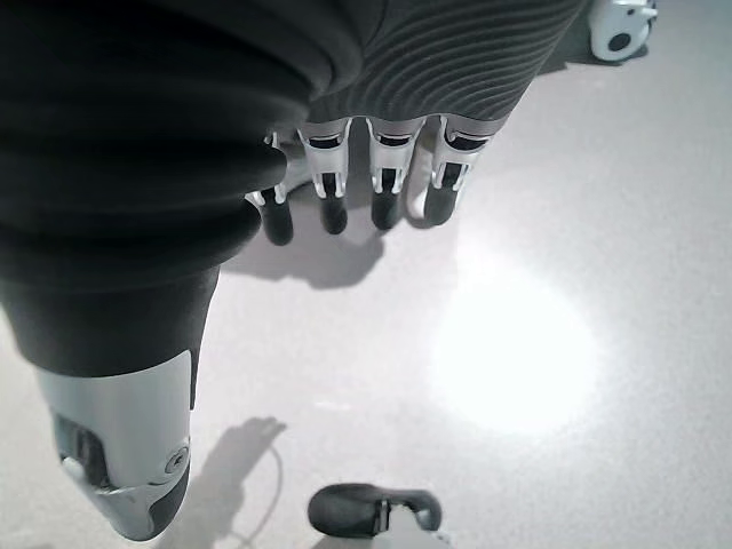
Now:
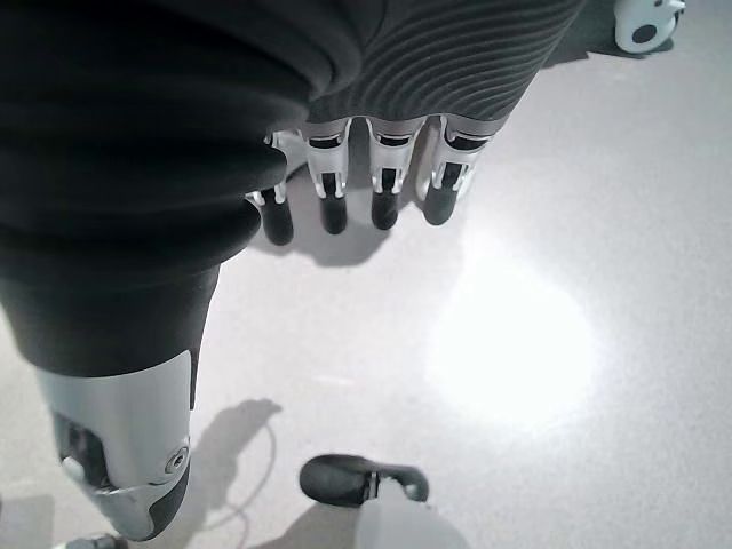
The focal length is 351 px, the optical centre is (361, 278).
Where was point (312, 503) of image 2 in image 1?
[322, 537]
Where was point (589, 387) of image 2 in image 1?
[595, 395]
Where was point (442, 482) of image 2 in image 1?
[454, 504]
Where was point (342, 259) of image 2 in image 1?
[337, 280]
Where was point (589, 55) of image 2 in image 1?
[567, 65]
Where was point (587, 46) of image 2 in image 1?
[565, 57]
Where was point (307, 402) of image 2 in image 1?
[310, 428]
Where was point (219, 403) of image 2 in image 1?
[221, 431]
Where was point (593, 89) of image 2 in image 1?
[574, 98]
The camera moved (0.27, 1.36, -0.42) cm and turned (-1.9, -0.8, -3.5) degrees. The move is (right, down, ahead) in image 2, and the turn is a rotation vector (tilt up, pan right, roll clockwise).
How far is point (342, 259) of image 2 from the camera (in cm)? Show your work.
In image 1: (337, 280)
Lens distortion: small
Corrected for the turn = (337, 280) rotated by (1.9, 0.8, 3.5) degrees = (342, 267)
Disparity in y = 267 − 259 = 8 px, too small to triangulate
Depth by eye ≈ 60.5 cm
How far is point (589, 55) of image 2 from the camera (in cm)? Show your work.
In image 1: (567, 65)
Lens distortion: small
Corrected for the turn = (567, 65) rotated by (1.9, 0.8, 3.5) degrees = (591, 60)
Disparity in y = 60 − 55 = 5 px, too small to triangulate
Depth by eye ≈ 69.8 cm
